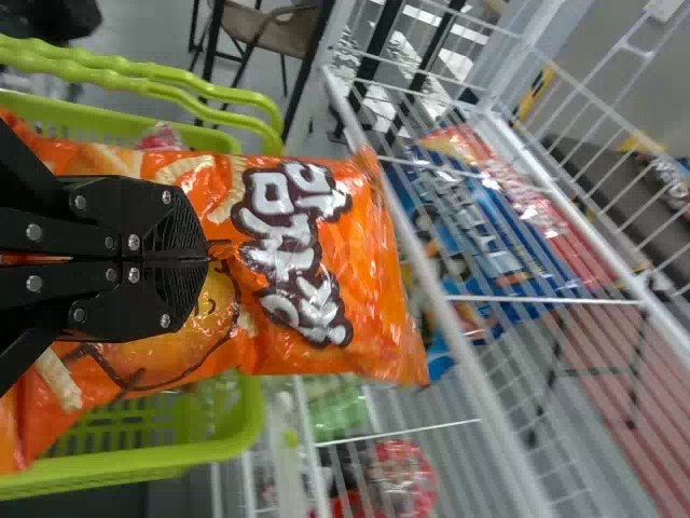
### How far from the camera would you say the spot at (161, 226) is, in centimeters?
14.8

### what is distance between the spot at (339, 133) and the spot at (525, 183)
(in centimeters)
195.2

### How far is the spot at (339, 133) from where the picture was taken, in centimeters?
234.1

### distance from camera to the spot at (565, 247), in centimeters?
45.4

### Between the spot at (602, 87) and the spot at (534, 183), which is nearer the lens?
spot at (534, 183)

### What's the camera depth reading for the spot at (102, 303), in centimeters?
12.2

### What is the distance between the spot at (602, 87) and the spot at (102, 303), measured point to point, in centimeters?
204.1

